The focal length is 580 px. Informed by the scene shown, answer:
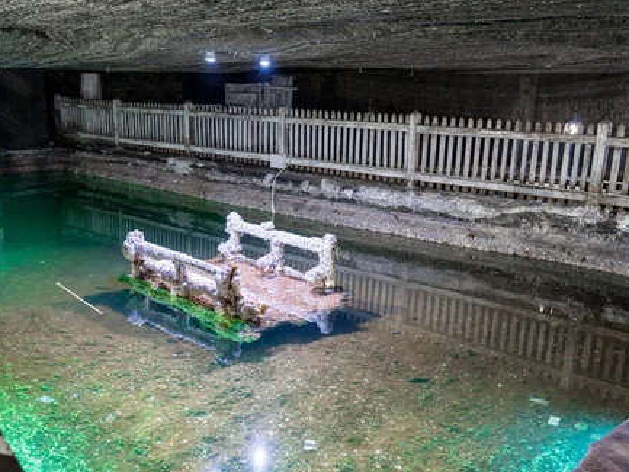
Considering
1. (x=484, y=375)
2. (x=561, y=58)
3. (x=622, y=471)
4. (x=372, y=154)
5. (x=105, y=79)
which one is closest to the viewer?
(x=622, y=471)

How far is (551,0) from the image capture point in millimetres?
3770

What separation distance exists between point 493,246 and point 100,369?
6748 mm

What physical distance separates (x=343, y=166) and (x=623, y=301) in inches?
226

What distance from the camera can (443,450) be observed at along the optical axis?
447 cm

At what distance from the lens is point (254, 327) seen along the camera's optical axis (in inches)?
257

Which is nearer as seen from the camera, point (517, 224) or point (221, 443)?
point (221, 443)

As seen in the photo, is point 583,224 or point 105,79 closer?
point 583,224

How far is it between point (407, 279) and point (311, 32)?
4.01 m

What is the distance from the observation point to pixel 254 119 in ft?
43.4

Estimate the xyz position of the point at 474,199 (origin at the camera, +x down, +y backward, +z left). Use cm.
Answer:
(-62, -1021, -272)

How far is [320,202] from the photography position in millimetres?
11808

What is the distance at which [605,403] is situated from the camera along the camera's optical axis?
211 inches

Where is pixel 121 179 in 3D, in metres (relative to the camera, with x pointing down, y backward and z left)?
(-1.56, -15.60, 5.31)

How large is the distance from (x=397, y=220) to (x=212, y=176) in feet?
16.6

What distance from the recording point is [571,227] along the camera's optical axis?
9.33 metres

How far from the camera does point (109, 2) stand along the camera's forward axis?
3.64 m

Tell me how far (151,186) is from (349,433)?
1148 centimetres

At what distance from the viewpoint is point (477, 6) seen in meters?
4.03

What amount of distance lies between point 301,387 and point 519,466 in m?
1.91

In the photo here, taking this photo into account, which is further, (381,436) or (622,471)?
(381,436)

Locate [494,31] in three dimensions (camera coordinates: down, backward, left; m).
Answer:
(-1.89, -5.57, -1.66)

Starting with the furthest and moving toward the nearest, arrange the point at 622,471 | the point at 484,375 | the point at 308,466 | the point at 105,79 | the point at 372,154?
the point at 105,79 → the point at 372,154 → the point at 484,375 → the point at 308,466 → the point at 622,471
